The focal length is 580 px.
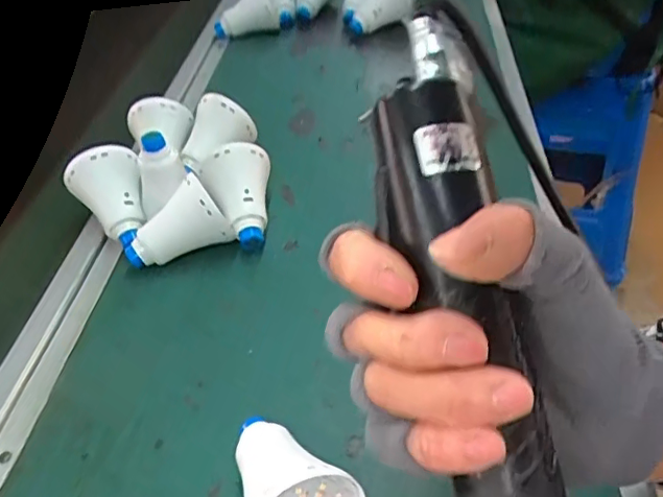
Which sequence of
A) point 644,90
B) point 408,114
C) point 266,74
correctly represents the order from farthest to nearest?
1. point 644,90
2. point 266,74
3. point 408,114

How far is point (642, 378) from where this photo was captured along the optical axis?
0.679 feet

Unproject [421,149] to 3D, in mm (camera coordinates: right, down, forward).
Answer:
(29, -32, 191)

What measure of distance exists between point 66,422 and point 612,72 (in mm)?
1191

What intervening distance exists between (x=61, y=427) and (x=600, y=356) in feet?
1.11

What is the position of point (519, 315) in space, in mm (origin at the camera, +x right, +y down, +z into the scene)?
(60, 21, 185)

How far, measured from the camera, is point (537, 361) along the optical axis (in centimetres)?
19.2

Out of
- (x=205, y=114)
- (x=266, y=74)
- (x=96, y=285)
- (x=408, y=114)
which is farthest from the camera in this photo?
(x=266, y=74)

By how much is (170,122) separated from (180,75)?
18.6 cm

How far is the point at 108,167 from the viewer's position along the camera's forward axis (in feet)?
1.65

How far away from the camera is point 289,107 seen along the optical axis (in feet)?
2.25

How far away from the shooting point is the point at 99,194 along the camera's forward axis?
0.50 metres

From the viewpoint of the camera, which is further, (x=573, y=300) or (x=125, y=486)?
(x=125, y=486)

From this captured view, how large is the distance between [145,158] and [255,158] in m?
0.09

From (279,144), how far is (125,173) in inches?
7.40

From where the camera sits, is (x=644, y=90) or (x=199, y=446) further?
(x=644, y=90)

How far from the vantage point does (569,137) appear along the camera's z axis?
50.29 inches

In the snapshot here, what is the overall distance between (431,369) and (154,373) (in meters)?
0.29

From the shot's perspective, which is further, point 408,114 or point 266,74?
point 266,74

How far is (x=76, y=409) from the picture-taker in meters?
0.40

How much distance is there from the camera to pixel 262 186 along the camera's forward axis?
1.655 feet

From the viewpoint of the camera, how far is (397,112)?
0.20 metres

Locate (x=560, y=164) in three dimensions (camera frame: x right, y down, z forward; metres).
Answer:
(0.557, -0.205, 1.422)
